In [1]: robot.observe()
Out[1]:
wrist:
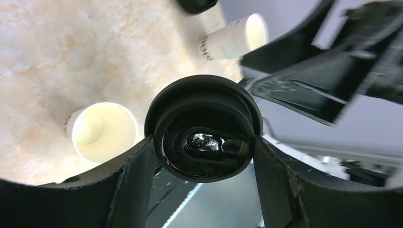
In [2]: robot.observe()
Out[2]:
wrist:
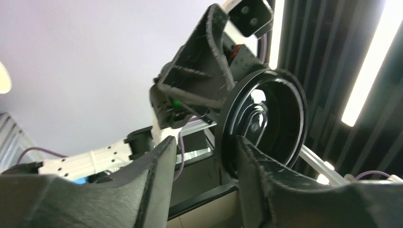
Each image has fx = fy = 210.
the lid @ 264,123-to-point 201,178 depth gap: 456.8 centimetres
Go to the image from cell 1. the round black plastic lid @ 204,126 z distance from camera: 13.9 centimetres
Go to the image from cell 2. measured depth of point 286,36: 232.4 centimetres
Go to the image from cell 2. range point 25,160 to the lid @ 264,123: 81.8 centimetres
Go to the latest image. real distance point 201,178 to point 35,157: 426.3 centimetres
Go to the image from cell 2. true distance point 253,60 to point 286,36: 239.1 centimetres
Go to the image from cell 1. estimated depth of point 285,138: 82.5 centimetres
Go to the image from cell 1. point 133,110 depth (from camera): 42.6 centimetres
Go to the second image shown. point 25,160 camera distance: 66.4 centimetres
